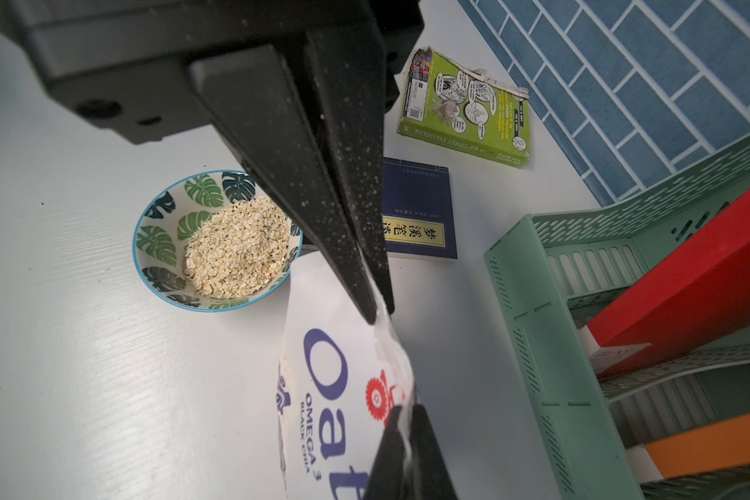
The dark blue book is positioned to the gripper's right.
